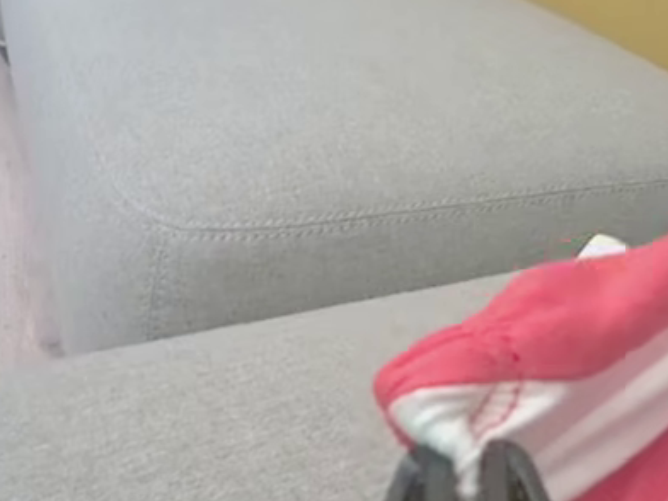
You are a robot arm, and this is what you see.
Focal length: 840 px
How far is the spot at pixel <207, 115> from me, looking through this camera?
roughly 60.3 cm
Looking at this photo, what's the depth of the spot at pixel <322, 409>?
roughly 28.3 cm
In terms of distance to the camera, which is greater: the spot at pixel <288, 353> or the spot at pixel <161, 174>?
the spot at pixel <161, 174>
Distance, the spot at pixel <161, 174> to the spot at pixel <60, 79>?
roughly 24.9 cm
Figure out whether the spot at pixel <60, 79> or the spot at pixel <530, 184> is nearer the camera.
the spot at pixel <530, 184>
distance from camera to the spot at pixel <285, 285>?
roughly 51.2 cm
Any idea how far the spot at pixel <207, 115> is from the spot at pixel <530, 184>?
roughly 22.3 cm
